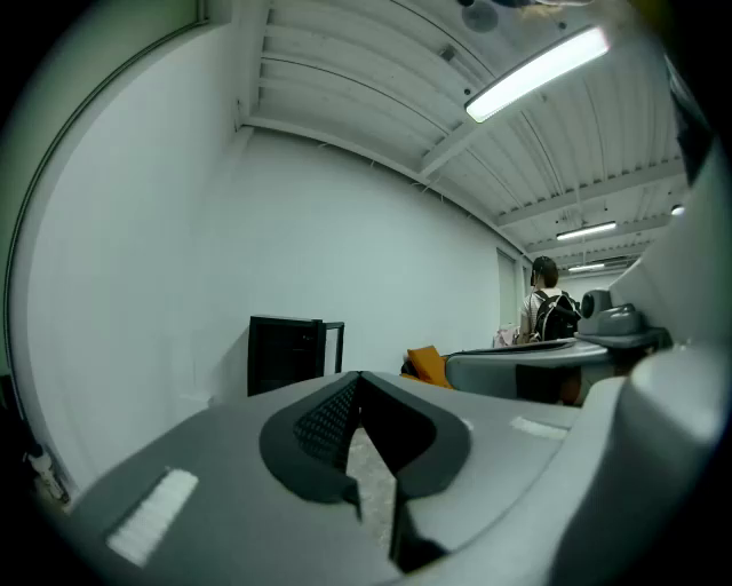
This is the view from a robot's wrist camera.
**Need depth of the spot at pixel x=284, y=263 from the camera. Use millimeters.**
About 1225 mm

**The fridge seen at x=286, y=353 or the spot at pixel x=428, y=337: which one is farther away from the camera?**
The spot at pixel x=428, y=337

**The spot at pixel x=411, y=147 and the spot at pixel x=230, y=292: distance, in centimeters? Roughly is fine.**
About 223 cm

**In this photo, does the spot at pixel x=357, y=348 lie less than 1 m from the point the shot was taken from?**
No

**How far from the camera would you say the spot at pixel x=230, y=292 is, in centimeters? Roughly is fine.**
About 104 cm

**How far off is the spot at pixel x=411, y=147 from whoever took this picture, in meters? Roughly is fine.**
About 1.55 m

